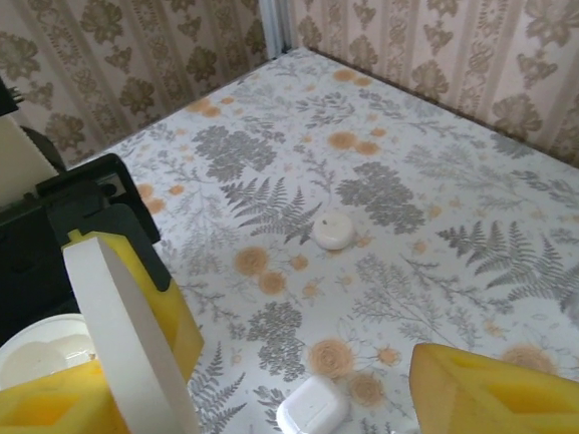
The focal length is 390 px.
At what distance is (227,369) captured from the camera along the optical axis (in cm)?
38.0

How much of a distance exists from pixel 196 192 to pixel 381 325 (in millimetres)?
308

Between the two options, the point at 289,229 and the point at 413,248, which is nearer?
the point at 413,248

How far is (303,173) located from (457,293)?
251 millimetres

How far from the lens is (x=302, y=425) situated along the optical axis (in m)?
0.321

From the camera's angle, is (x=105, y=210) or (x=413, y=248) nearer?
(x=105, y=210)

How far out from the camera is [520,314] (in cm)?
38.2

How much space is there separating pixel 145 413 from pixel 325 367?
0.323 metres

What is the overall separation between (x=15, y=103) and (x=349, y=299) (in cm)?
35.3

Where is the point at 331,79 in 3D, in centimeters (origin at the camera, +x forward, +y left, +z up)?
(69.6, -7.5, 24.4)

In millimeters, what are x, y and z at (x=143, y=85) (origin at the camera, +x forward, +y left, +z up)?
(713, 268, 242)

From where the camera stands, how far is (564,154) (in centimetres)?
51.2

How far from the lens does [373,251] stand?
450mm

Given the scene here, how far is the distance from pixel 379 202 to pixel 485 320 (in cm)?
18.1

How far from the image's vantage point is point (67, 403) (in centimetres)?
7.1

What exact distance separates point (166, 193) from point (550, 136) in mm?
525

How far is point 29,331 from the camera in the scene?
0.340 feet

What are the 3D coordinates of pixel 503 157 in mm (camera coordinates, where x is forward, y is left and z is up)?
(521, -283, 78)

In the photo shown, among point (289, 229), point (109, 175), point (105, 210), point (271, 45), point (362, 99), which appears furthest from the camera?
point (271, 45)

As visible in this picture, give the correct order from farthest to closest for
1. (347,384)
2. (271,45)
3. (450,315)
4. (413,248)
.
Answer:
(271,45) → (413,248) → (450,315) → (347,384)

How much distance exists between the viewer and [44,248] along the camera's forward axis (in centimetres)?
14.5

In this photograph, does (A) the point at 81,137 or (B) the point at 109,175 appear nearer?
(B) the point at 109,175

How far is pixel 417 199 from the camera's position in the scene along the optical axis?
1.610 feet
